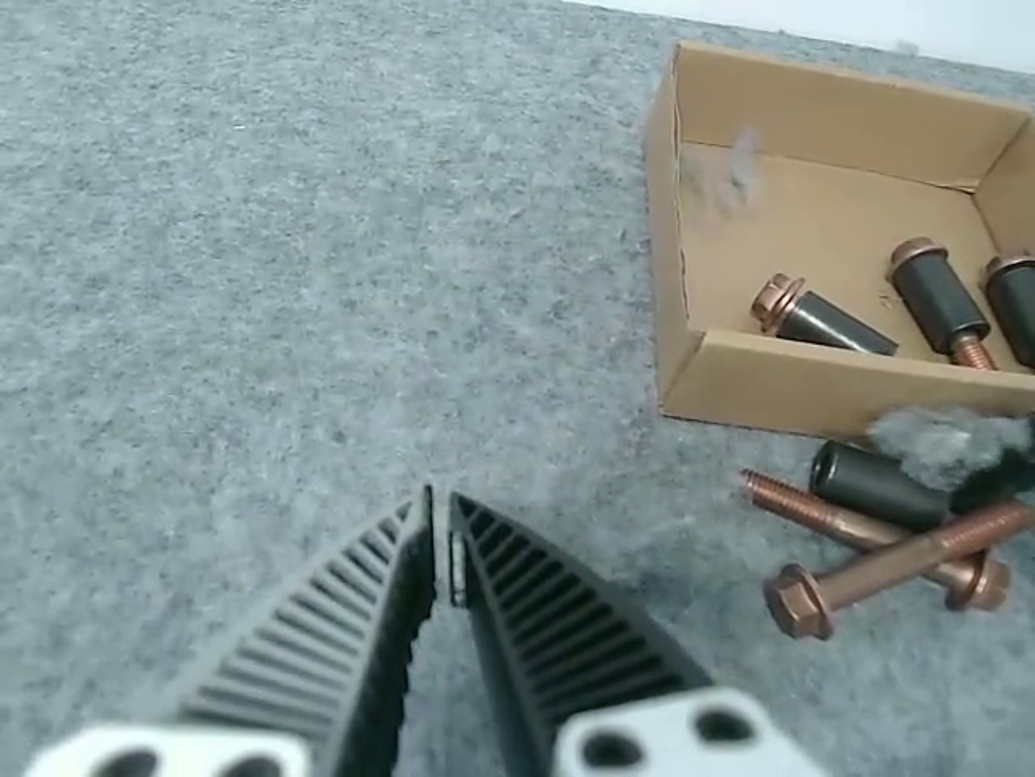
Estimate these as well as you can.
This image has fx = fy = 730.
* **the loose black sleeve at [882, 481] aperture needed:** 0.6 inches.
